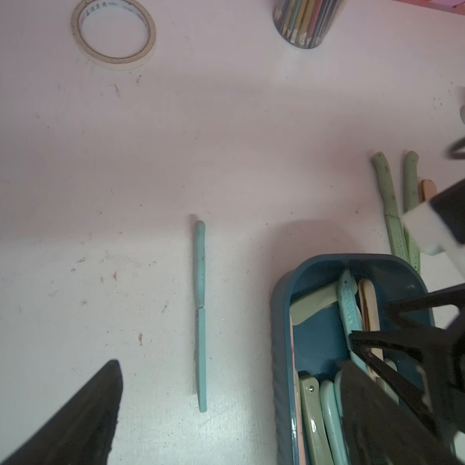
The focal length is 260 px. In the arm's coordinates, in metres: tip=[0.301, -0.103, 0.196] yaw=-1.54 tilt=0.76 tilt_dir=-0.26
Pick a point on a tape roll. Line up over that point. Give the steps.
Tape roll: pixel (124, 63)
Where the gripper would land: (182, 327)
Offset right in the image ≈ -0.077 m
Offset up in the image ≈ 0.270 m
Image right, in the arm's axes = (cos(yaw), sin(yaw)) = (cos(-1.54), sin(-1.54)) = (0.031, -1.000)
Image up, in the arm's axes = (-sin(yaw), cos(yaw)) = (1.000, 0.031)
Move = offset right × image right + offset up × image up = -0.077 × (0.031, -1.000) + 0.270 × (1.000, 0.031) = (0.268, 0.085) m
Target = tip + move = (0.301, -0.103) + (0.268, 0.085) = (0.569, -0.018) m
Distance to move = √(0.268² + 0.085²) = 0.281 m
Lined up to begin with (within 0.02 m)? 0.281 ≥ 0.02, so no
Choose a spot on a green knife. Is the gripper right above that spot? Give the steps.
Green knife: pixel (398, 246)
Where the gripper would land: (182, 327)
Offset right in the image ≈ 0.275 m
Offset up in the image ≈ 0.088 m
Image right, in the arm's axes = (cos(yaw), sin(yaw)) = (cos(-1.54), sin(-1.54)) = (0.031, -1.000)
Image up, in the arm's axes = (-sin(yaw), cos(yaw)) = (1.000, 0.031)
Move = offset right × image right + offset up × image up = 0.275 × (0.031, -1.000) + 0.088 × (1.000, 0.031) = (0.097, -0.272) m
Target = tip + move = (0.301, -0.103) + (0.097, -0.272) = (0.398, -0.375) m
Distance to move = √(0.097² + (-0.272)²) = 0.289 m
Lined up (within 0.02 m)? 0.289 ≥ 0.02, so no
